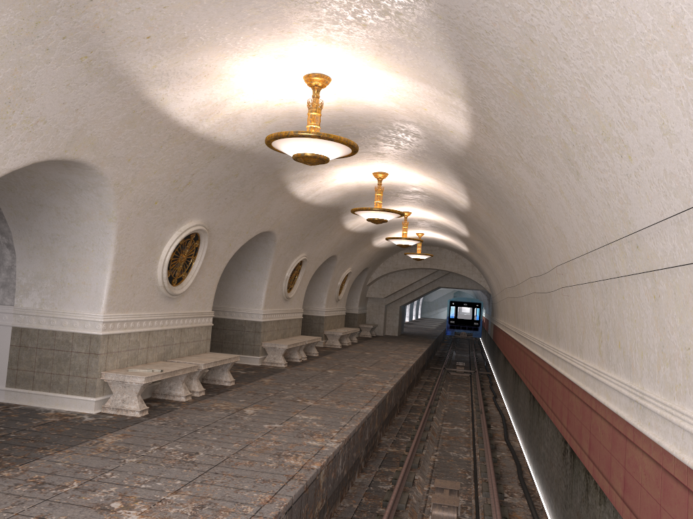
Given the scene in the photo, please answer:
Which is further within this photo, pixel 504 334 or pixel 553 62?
pixel 504 334

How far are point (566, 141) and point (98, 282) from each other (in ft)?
19.3

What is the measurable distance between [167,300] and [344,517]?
409cm

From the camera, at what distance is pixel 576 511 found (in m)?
6.21

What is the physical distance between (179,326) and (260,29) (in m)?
5.51

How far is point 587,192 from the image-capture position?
4265mm

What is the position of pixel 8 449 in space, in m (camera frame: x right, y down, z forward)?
(-3.19, 1.80, 5.67)

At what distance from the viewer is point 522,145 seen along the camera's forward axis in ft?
17.2

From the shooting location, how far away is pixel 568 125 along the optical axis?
12.7ft

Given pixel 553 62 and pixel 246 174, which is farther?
pixel 246 174

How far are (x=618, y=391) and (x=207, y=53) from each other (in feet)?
15.0

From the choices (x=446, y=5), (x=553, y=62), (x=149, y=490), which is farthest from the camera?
(x=149, y=490)

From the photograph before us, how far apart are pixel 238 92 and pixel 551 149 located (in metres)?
3.62

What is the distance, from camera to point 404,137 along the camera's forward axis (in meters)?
8.31

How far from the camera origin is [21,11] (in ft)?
14.0

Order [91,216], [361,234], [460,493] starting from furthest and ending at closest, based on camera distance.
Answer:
1. [361,234]
2. [460,493]
3. [91,216]

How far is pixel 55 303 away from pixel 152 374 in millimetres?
1544

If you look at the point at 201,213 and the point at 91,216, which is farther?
the point at 201,213

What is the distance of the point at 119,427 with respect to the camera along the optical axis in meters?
6.84

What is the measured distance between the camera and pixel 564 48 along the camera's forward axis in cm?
318

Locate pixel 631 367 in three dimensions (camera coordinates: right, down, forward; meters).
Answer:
(1.94, 0.73, 4.08)

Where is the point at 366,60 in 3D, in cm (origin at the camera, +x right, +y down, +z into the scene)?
(19, -191, 576)

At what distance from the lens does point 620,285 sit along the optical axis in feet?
13.8
